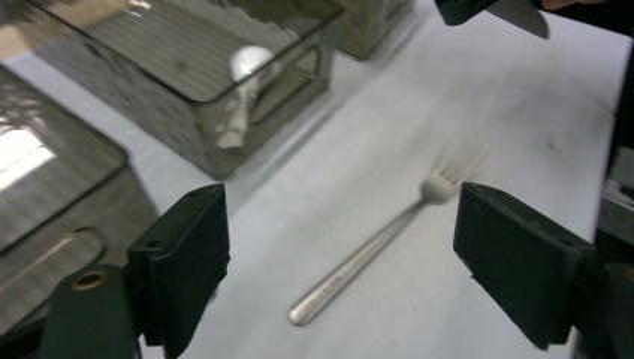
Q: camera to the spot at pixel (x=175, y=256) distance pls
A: Its depth is about 67 mm.
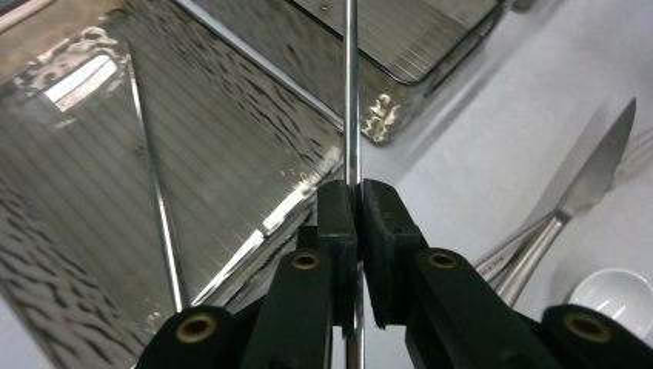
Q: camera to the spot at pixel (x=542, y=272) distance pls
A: Its depth is about 223 mm.
